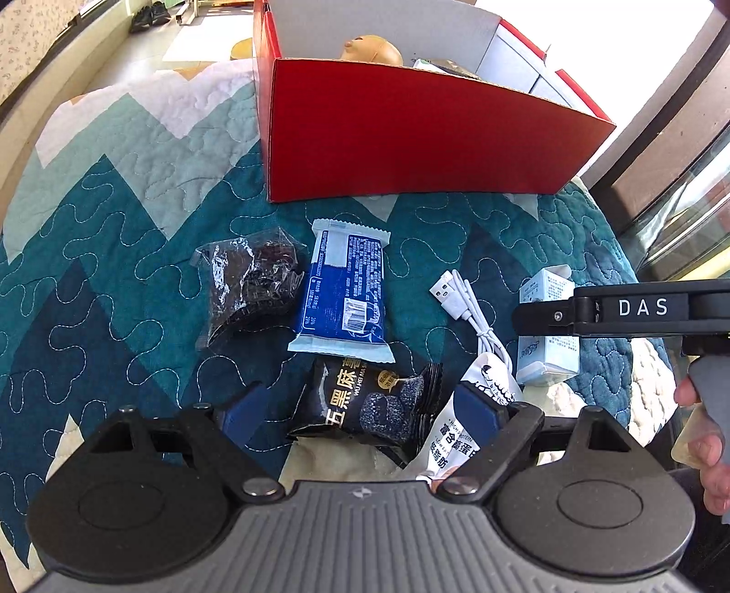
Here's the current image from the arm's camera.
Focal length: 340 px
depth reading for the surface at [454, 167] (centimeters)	22.4
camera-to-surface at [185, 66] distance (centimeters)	87.1
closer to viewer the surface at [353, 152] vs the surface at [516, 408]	surface at [516, 408]
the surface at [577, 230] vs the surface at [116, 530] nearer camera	surface at [116, 530]
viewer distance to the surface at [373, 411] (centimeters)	14.7
